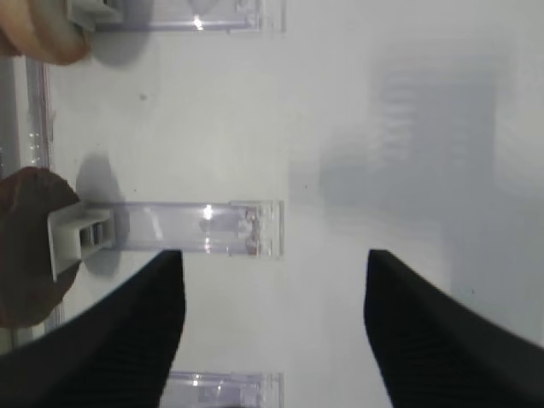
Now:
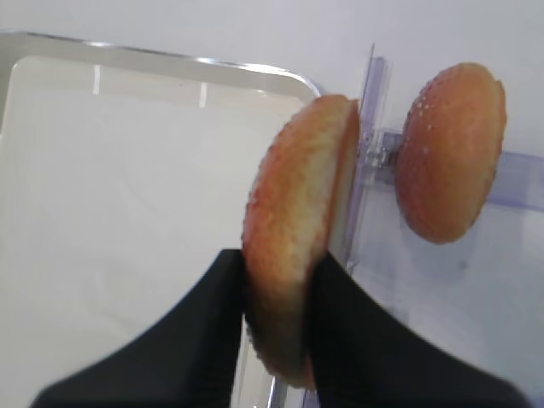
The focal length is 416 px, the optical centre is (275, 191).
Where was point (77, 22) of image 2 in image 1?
out of view
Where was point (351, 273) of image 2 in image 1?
[53, 128]
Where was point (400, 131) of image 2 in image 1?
out of view
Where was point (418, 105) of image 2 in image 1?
out of view
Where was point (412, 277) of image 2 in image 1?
[104, 120]
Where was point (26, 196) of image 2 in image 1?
out of view
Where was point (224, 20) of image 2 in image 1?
out of view
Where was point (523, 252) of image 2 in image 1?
[188, 74]
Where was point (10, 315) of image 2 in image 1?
out of view
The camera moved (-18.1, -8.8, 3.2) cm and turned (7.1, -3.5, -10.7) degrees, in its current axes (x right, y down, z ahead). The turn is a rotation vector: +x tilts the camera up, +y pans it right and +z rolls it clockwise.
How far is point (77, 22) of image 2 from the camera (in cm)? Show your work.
In image 1: out of view, so can't triangulate
Depth ≈ 30.8 cm
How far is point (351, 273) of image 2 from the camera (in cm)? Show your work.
In image 1: (53, 128)
Lens distortion: small
Corrected for the turn = (53, 128) rotated by (-7.1, 3.5, 10.7) degrees = (98, 145)
Disparity in x = 98 − 351 = -253 px
Pixels from centre = 98 − 275 = -177 px
Depth = (focal length × move right − pixels from centre × move ahead) / disparity = (416 × (-18.1) − (-177) × 3.2) / (-253) = (-7529.6 − (-566.4)) / (-253) = -6963.2 / (-253) = 27.5 cm
